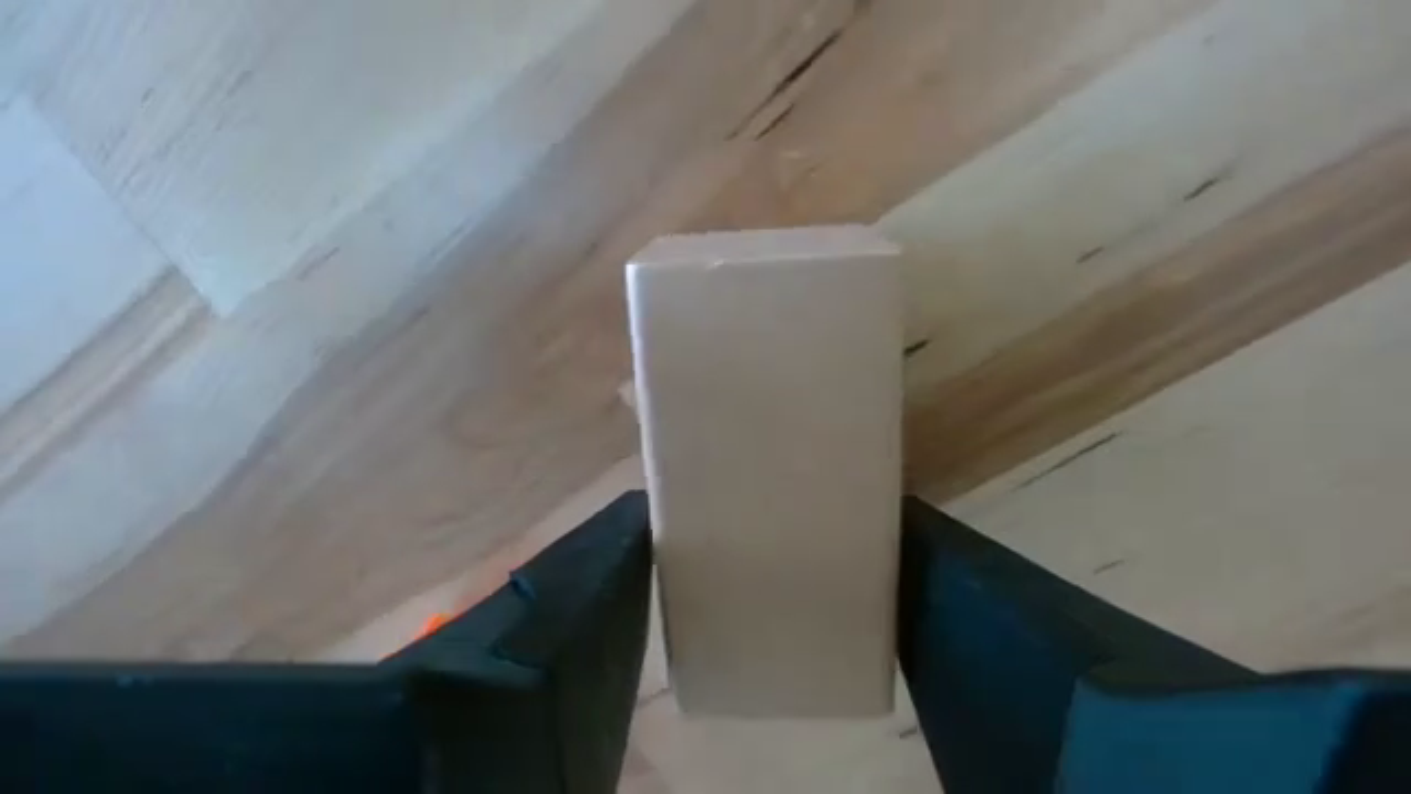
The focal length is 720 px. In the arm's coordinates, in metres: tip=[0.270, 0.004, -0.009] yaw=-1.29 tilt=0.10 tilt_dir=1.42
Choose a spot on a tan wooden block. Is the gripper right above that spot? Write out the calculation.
Tan wooden block: at (770, 444)
Going straight down, the gripper lands at: (776, 528)
Gap right in the picture ≈ -0.001 m
Gap up in the picture ≈ 0.021 m
Picture right, in the arm's axes = (cos(yaw), sin(yaw)) = (cos(-1.29), sin(-1.29)) = (0.277, -0.961)
Picture up, in the arm's axes = (-sin(yaw), cos(yaw)) = (0.961, 0.277)
Move = gap right × picture right + gap up × picture up = -0.001 × (0.277, -0.961) + 0.021 × (0.961, 0.277) = (0.020, 0.007) m
Goal = tip + move = (0.270, 0.004) + (0.020, 0.007) = (0.290, 0.011) m
Distance to move = √(0.020² + 0.007²) = 0.021 m
Lined up (within 0.02 m)? 0.021 ≥ 0.02, so no
